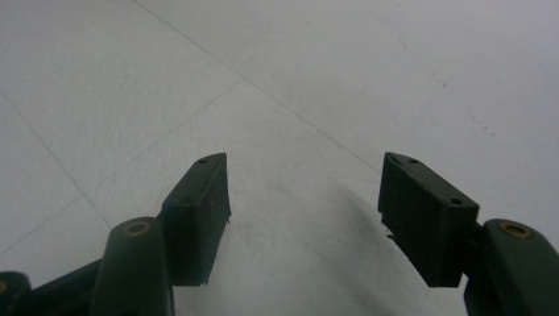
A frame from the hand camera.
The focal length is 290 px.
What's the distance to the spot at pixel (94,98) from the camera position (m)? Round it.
0.15 metres.

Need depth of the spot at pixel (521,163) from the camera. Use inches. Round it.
5 inches.

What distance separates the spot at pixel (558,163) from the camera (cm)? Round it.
13 centimetres.

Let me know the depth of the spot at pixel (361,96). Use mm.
151 millimetres.

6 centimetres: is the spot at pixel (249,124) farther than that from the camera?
Yes.

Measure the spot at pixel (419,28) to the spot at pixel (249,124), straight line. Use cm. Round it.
13 centimetres.

